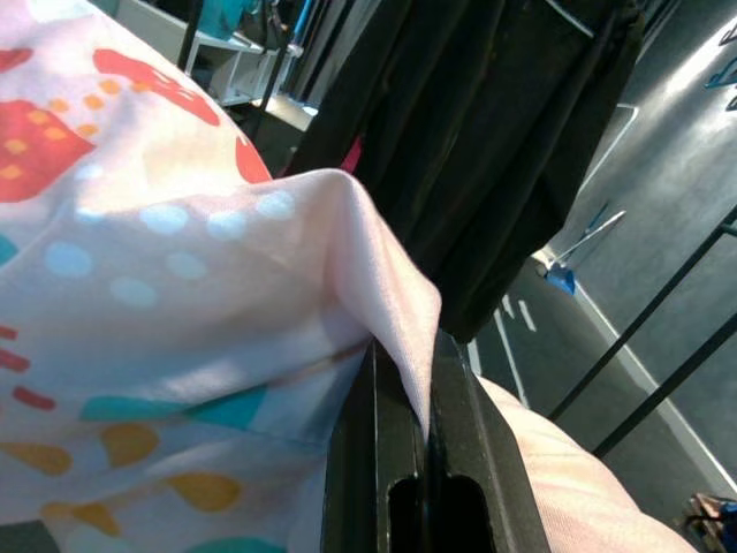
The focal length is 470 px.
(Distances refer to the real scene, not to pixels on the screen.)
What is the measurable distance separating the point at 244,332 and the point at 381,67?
0.560 m

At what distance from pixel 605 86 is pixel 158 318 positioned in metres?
0.790

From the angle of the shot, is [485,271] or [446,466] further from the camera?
[485,271]

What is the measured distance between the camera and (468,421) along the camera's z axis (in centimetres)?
7.1

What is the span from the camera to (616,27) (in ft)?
2.238

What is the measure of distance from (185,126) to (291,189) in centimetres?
5.3

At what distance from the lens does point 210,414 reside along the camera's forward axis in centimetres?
9.2

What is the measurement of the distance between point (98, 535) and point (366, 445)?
0.238ft

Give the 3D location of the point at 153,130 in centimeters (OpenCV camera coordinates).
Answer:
(-5.0, -3.1, 10.8)

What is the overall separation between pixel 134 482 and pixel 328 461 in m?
0.051

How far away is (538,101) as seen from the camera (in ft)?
2.240

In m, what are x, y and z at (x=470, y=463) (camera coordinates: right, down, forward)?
(0.014, 0.028, 0.066)

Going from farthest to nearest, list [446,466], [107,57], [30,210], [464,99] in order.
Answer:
[464,99]
[107,57]
[30,210]
[446,466]

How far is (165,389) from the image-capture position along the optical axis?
8.8cm

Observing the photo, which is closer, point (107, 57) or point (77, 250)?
point (77, 250)

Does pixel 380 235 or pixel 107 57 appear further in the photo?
pixel 107 57

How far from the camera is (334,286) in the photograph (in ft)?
0.282

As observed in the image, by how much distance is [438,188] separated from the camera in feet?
2.242

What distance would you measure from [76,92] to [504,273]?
75.0cm

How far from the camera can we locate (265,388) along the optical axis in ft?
0.301

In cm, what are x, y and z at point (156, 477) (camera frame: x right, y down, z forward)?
(-4.3, 4.3, 9.5)

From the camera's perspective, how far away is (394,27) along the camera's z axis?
56.0cm

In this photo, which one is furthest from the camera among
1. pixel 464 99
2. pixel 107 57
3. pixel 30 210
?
pixel 464 99
